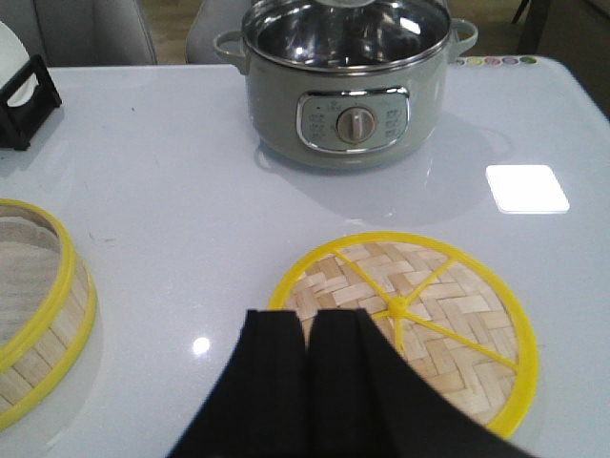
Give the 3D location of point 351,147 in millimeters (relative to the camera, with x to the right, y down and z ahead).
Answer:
(54, -77, 512)

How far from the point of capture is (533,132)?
24.53 inches

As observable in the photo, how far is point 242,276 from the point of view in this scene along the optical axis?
466 millimetres

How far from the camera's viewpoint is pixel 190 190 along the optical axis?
22.10 inches

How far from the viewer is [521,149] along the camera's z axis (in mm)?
597

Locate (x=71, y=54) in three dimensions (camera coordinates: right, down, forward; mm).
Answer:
(-437, -310, 901)

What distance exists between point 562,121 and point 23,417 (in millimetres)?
691

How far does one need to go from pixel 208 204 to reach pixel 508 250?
32.8cm

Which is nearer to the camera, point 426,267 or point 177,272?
point 426,267

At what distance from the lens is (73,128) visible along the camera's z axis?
66.3 cm

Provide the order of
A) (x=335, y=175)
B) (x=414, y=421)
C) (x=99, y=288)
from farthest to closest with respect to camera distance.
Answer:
1. (x=335, y=175)
2. (x=99, y=288)
3. (x=414, y=421)

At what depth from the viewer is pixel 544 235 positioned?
1.617ft

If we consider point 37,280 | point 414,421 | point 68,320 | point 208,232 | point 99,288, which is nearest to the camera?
point 414,421

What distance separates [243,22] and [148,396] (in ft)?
1.376

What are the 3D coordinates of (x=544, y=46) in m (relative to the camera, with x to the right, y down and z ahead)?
(0.788, -0.557, 1.538)

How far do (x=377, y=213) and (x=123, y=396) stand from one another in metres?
0.308

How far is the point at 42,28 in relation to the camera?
0.902 meters

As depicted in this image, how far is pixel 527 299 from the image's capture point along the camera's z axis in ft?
1.435

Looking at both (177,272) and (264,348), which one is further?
(177,272)

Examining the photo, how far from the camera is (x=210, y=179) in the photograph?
575 mm

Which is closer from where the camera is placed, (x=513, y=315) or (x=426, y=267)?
(x=513, y=315)

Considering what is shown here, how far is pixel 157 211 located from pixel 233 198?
8.7 centimetres

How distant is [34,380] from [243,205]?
0.262 m
